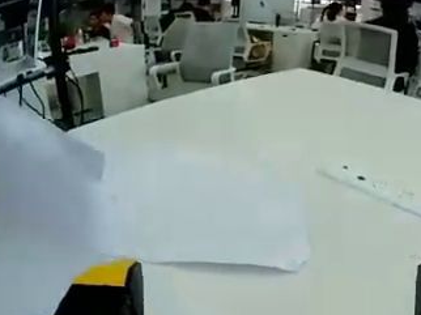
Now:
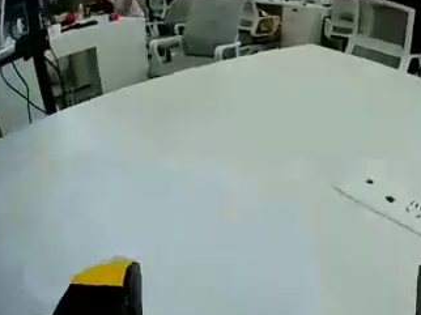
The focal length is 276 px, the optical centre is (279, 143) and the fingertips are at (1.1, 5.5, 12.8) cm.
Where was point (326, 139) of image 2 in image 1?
[316, 141]
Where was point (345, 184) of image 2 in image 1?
[333, 171]
